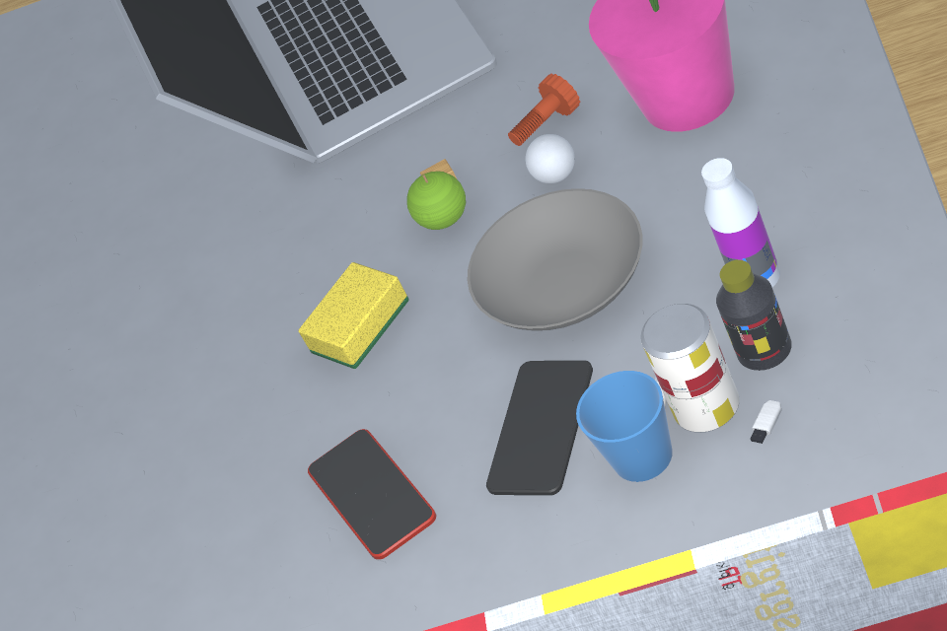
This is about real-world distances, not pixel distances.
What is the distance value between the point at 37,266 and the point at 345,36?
454mm

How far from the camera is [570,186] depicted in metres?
2.474

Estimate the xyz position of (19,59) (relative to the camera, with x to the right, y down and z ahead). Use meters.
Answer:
(-0.584, -0.329, 2.959)

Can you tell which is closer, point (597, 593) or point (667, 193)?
point (597, 593)

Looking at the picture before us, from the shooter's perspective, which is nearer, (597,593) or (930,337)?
(597,593)

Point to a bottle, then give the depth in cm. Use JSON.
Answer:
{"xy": [752, 317], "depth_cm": 216.7}

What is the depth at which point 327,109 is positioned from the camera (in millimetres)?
2670

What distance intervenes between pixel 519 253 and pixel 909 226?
16.07 inches

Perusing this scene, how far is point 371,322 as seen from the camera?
7.883ft

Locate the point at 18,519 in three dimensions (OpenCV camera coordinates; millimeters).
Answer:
(-480, 215, 2426)

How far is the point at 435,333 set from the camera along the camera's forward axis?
2.400 meters

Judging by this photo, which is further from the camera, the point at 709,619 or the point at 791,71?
the point at 791,71

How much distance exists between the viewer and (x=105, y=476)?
7.954 feet

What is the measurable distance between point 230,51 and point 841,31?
2.378ft

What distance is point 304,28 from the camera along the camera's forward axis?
2785mm

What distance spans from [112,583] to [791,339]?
0.722m

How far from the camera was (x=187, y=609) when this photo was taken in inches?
89.31

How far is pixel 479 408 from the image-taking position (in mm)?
2312
